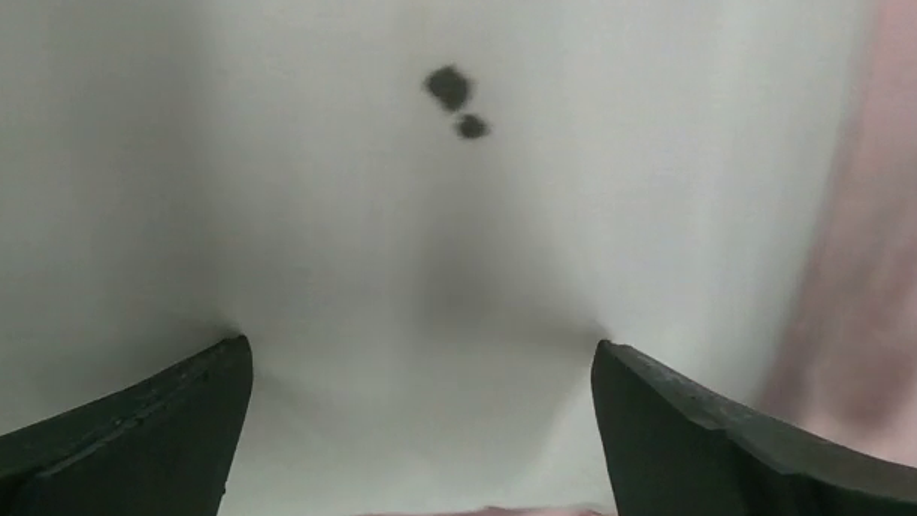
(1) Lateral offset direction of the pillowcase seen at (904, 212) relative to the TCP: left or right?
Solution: Going by the photo, right.
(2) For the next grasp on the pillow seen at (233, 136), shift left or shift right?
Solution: Left!
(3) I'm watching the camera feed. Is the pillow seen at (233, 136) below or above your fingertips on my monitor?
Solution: The pillow seen at (233, 136) appears above the fingertips in the image.
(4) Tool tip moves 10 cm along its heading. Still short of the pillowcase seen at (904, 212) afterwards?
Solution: No
